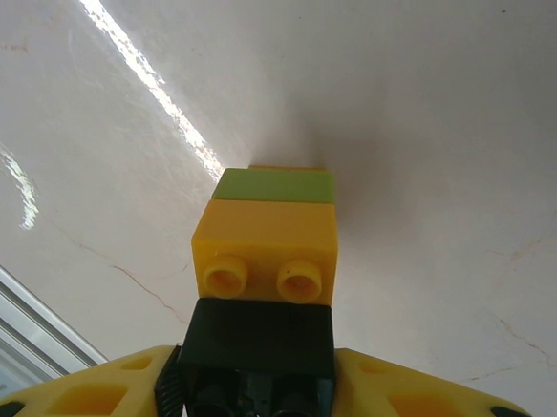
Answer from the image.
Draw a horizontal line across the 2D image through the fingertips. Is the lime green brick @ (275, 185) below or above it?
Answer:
Above.
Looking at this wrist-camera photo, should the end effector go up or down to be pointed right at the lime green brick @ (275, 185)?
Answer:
Up.
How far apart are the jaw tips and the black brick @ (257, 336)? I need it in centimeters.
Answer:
1.6 cm.
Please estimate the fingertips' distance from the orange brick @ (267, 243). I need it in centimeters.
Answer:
3.2 cm.
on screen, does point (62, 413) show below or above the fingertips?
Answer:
Below.
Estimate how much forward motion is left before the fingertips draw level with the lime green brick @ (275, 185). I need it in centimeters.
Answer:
3.5 cm.
